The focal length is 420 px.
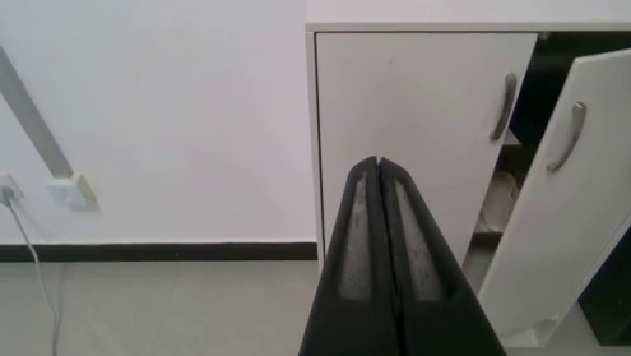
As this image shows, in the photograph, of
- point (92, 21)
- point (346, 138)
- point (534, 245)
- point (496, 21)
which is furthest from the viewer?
point (92, 21)

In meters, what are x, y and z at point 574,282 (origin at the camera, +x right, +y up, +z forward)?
(0.543, -0.219, 0.829)

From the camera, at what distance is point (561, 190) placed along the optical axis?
0.598m

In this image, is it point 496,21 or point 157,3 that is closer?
point 496,21

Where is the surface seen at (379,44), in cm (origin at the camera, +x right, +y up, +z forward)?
(7.7, 15.9, 49.7)

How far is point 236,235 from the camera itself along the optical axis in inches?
47.77

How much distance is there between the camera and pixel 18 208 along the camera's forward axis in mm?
1162

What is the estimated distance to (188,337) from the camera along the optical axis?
1116 mm

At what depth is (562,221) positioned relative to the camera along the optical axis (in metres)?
0.659

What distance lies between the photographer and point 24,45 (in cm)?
85.3

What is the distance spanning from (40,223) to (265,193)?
2.129ft

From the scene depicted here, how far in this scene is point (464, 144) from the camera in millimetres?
603

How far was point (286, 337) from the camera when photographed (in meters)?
1.104

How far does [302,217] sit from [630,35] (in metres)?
0.834

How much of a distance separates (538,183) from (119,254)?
115.3 centimetres

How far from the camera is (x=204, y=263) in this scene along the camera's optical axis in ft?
4.168

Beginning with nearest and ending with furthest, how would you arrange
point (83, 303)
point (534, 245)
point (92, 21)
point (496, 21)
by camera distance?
point (496, 21), point (534, 245), point (92, 21), point (83, 303)

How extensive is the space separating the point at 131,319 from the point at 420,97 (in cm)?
101.1

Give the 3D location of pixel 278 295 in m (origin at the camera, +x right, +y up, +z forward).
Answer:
(-0.104, -0.335, 1.188)

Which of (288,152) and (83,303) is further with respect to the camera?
(83,303)

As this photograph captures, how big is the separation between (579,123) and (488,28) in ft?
0.540

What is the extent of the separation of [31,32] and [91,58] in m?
0.106

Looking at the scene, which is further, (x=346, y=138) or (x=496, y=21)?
(x=346, y=138)
